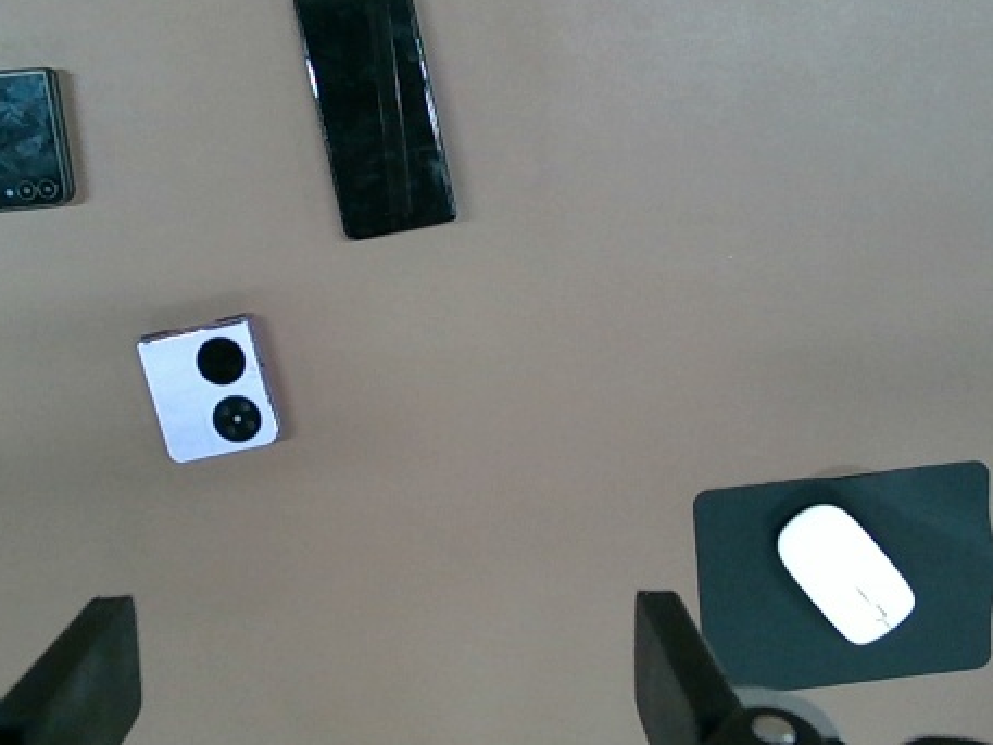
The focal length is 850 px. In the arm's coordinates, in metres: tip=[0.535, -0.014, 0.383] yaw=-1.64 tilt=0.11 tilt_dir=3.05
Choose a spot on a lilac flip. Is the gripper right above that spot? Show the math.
Lilac flip: at (211, 394)
Where the gripper would land: (429, 271)
Error right in the picture ≈ -0.143 m
Error up in the picture ≈ -0.074 m
Picture right, in the arm's axes = (cos(yaw), sin(yaw)) = (cos(-1.64), sin(-1.64)) = (-0.069, -0.998)
Picture up, in the arm's axes = (-sin(yaw), cos(yaw)) = (0.998, -0.069)
Move = error right * picture right + error up * picture up = -0.143 * (-0.069, -0.998) + (-0.074) * (0.998, -0.069) = (-0.064, 0.148) m
Target = tip + move = (0.535, -0.014) + (-0.064, 0.148) = (0.471, 0.134) m
Distance to move = sqrt((-0.064)^2 + 0.148^2) = 0.161 m
Lined up (within 0.02 m)? 0.161 >= 0.02, so no
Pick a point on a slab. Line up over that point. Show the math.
Slab: at (374, 105)
Where the gripper would land: (429, 271)
Error right in the picture ≈ -0.030 m
Error up in the picture ≈ 0.106 m
Picture right, in the arm's axes = (cos(yaw), sin(yaw)) = (cos(-1.64), sin(-1.64)) = (-0.069, -0.998)
Picture up, in the arm's axes = (-sin(yaw), cos(yaw)) = (0.998, -0.069)
Move = error right * picture right + error up * picture up = -0.030 * (-0.069, -0.998) + 0.106 * (0.998, -0.069) = (0.108, 0.023) m
Target = tip + move = (0.535, -0.014) + (0.108, 0.023) = (0.643, 0.009) m
Distance to move = sqrt(0.108^2 + 0.023^2) = 0.110 m
Lined up before the move (within 0.02 m)? 0.110 >= 0.02, so no
